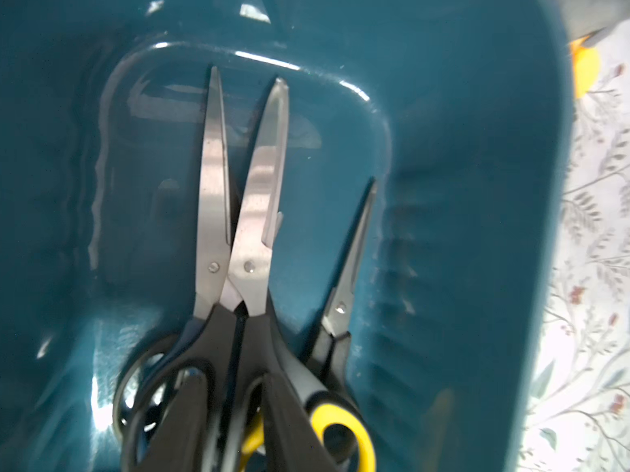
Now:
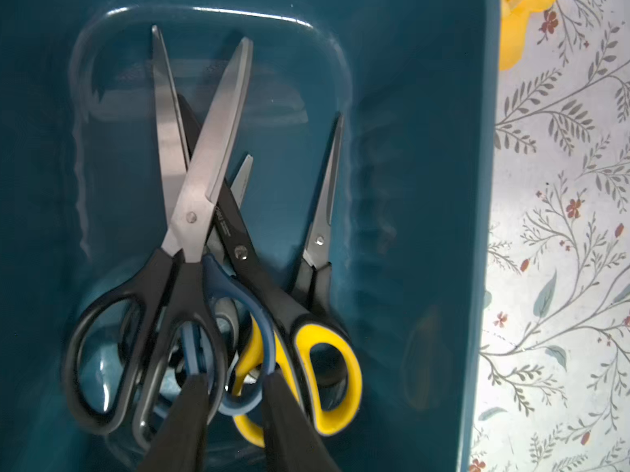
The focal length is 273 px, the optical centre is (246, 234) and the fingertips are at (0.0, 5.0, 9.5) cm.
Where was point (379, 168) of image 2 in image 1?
[410, 244]
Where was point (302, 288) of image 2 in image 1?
[319, 357]
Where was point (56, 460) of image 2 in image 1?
out of view
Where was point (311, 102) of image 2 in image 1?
[345, 164]
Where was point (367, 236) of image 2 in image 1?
[389, 310]
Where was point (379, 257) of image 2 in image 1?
[398, 333]
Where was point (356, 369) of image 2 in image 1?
[370, 455]
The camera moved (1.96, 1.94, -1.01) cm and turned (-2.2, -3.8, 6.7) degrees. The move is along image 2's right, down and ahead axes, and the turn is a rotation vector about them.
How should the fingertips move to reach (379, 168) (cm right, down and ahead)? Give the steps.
Match in image 1: (410, 244)
Lens distortion: small
With the camera's turn undone = (410, 244) rotated by (2.2, 3.8, -6.7) degrees = (435, 213)
Parallax in x = 435 − 379 = 56 px
Pixels from centre = 435 − 246 = 189 px
Depth = (focal length × move right − pixels from centre × move ahead) ÷ parallax = (273 × 1.96 − 189 × (-1.01)) ÷ 56 = (535.08 − (-190.89)) ÷ 56 = 725.97 ÷ 56 = 13.0 cm
Right of the camera ≈ 6.4 cm
Down from the camera ≈ -2.9 cm
From the fingertips = (right, down, depth) − fingertips = (6.4, -2.9, 13.0) − (0.0, 5.0, 9.5) = (6.4, -7.9, 3.5) cm
Would the fingertips close on that exact spot? no
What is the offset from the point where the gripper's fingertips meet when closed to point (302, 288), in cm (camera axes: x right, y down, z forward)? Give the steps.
Match in image 1: (319, 357)
Lens distortion: small
With the camera's turn undone = (319, 357) rotated by (2.2, 3.8, -6.7) degrees = (351, 337)
Parallax in x = 351 − 302 = 49 px
Pixels from centre = 351 − 246 = 105 px
Depth = (focal length × move right − pixels from centre × move ahead) ÷ parallax = (273 × 1.96 − 105 × (-1.01)) ÷ 49 = (535.08 − (-106.05)) ÷ 49 = 641.13 ÷ 49 = 13.1 cm
Right of the camera ≈ 2.7 cm
Down from the camera ≈ 2.4 cm
From the fingertips = (right, down, depth) − fingertips = (2.7, 2.4, 13.1) − (0.0, 5.0, 9.5) = (2.7, -2.6, 3.6) cm
Would the fingertips close on that exact spot? no
